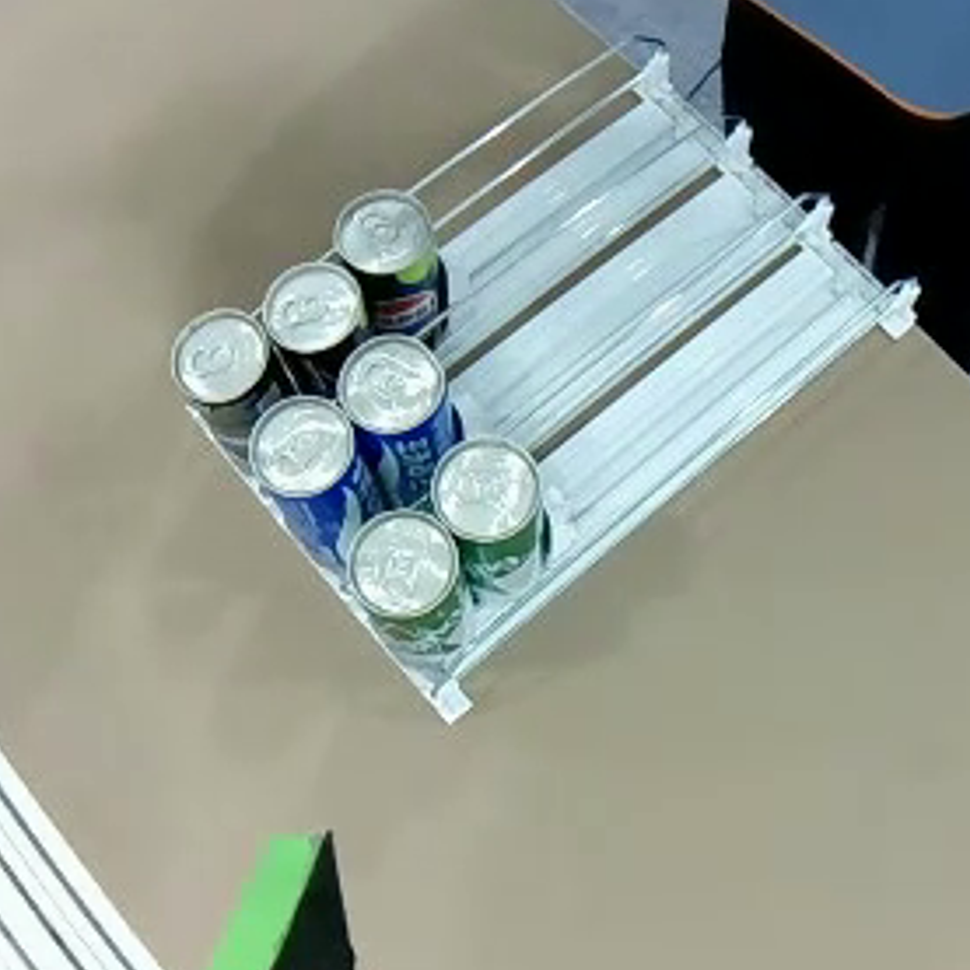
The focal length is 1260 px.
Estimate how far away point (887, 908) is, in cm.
67.7
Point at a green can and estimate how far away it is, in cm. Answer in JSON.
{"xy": [488, 492], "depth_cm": 58.6}
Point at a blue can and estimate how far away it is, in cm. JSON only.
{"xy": [393, 393], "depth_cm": 59.6}
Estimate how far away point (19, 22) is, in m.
0.813
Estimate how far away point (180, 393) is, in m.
0.738
